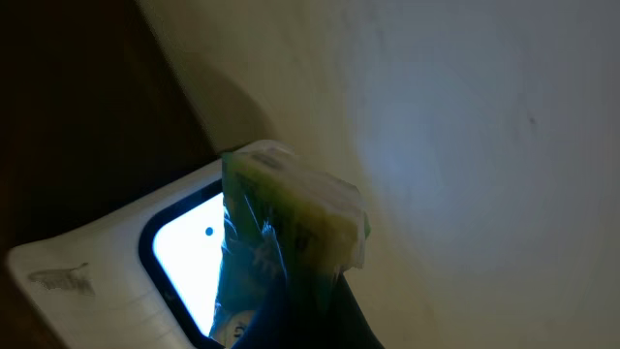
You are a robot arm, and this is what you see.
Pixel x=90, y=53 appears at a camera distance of 7.1 inches.
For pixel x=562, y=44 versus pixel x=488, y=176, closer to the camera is pixel x=562, y=44.
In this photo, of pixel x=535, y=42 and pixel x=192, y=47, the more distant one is pixel x=192, y=47.
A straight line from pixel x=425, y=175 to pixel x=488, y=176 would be 1.3 inches long.
